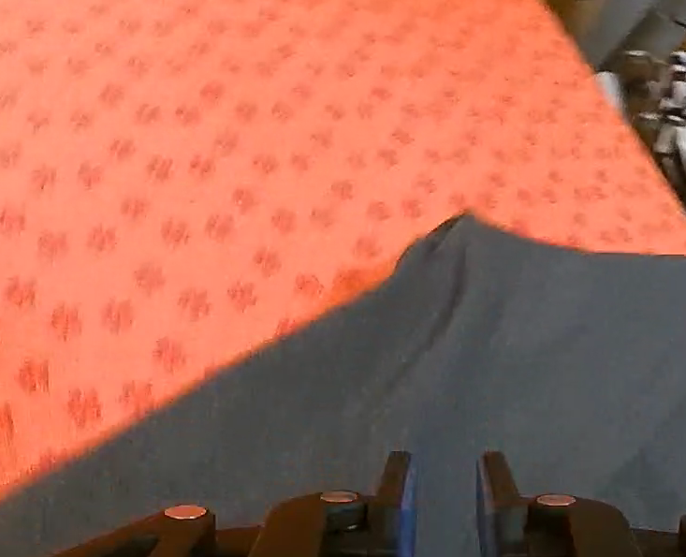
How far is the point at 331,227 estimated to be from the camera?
0.285 metres

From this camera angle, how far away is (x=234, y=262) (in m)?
0.254

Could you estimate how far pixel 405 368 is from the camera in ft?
0.753

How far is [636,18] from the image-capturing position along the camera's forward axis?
1.190 m

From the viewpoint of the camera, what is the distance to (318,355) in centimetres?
22.0

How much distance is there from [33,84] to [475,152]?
22.0 cm

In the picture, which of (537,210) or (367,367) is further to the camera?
(537,210)

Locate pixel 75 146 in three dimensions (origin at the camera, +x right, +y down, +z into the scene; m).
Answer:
(-0.103, -0.050, 0.252)

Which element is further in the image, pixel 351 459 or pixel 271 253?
pixel 271 253

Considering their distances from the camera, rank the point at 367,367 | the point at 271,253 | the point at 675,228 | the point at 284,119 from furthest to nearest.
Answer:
the point at 675,228
the point at 284,119
the point at 271,253
the point at 367,367

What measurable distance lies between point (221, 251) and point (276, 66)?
11.8 cm

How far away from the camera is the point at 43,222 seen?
0.229m

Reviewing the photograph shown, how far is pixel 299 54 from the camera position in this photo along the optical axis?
34.1cm

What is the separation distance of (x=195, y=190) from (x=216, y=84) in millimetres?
65

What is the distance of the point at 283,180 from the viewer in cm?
28.8

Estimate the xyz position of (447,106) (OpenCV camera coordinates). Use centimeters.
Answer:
(5.5, -9.3, 37.0)

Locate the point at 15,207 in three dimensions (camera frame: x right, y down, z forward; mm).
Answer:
(-116, -25, 227)

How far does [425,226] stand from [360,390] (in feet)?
0.367

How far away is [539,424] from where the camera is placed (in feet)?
0.816

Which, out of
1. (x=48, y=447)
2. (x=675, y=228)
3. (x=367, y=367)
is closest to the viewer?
(x=48, y=447)

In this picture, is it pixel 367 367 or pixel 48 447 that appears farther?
pixel 367 367

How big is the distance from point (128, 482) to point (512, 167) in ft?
0.869

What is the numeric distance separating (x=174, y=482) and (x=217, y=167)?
0.138 m
